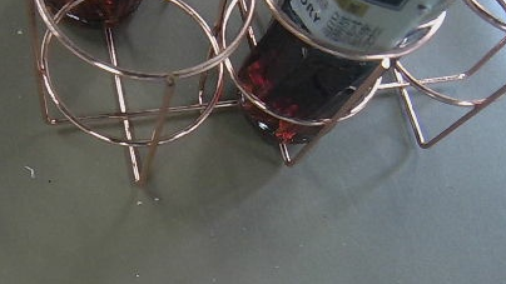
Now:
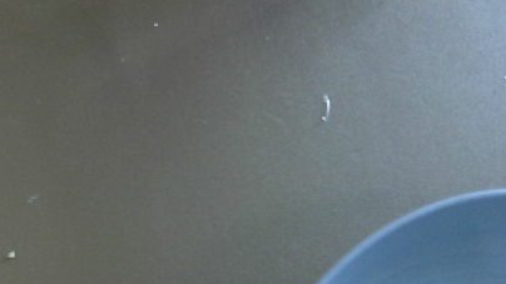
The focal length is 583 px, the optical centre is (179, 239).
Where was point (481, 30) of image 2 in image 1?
[375, 262]
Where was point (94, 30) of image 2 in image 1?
[97, 283]
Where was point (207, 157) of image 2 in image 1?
out of view
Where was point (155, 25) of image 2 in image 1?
[137, 276]
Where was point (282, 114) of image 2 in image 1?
out of view
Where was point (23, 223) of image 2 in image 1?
out of view
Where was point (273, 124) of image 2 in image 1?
out of view
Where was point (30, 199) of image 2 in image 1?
out of view
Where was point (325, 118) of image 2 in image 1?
out of view
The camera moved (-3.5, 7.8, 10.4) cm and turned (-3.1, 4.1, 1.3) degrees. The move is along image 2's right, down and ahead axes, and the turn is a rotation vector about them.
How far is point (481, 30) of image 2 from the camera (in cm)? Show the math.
Same point in image 1: (375, 262)
Lens distortion: small
Without the rotation = (375, 262) rotated by (3.1, -4.1, -1.3) degrees = (330, 226)
Shift in y = 226 - 30 = 196 px
Pixels from centre = 226 - 239 = -13 px
Depth = (focal length * move down - pixels from centre * move ahead) / shift = (583 * 7.8 - (-13) * 10.4) / 196 = (4547.4 - (-135.2)) / 196 = 4682.6 / 196 = 23.9 cm
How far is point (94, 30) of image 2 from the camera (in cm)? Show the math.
Same point in image 1: (97, 283)
Lens distortion: small
Without the rotation = (97, 283) rotated by (3.1, -4.1, -1.3) degrees = (55, 254)
Shift in y = 254 - 30 = 224 px
Pixels from centre = 254 - 239 = 15 px
Depth = (focal length * move down - pixels from centre * move ahead) / shift = (583 * 7.8 - 15 * 10.4) / 224 = (4547.4 - 156) / 224 = 4391.4 / 224 = 19.6 cm
